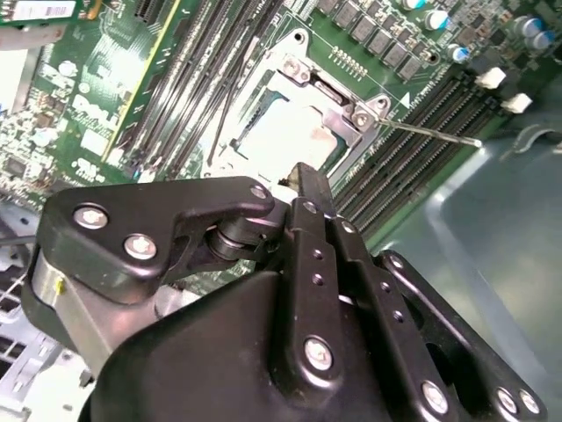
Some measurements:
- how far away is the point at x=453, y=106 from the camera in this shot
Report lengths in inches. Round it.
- Around 7 in.
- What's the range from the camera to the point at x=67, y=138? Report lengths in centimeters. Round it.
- 21 cm.
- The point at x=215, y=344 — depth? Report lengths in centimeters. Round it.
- The camera is 7 cm from the point at x=215, y=344.
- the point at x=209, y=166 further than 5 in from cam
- yes
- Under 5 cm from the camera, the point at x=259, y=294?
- no
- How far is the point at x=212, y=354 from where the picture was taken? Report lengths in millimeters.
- Roughly 63 mm from the viewpoint.
